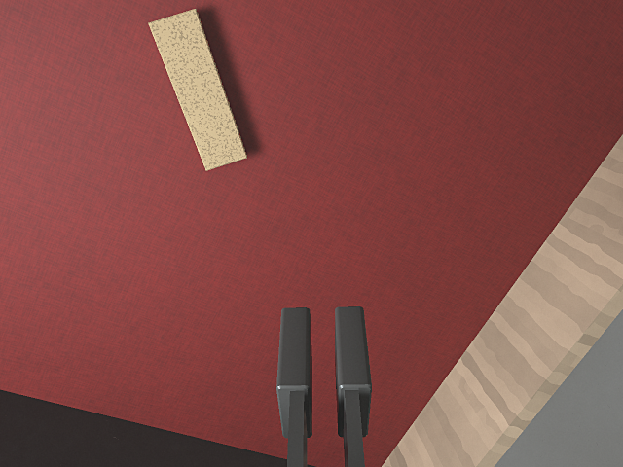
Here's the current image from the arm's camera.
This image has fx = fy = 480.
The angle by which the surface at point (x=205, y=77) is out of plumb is 90 degrees.
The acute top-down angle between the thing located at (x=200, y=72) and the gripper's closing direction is 76 degrees.
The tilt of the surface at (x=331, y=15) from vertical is 90 degrees.
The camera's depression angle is 64 degrees.
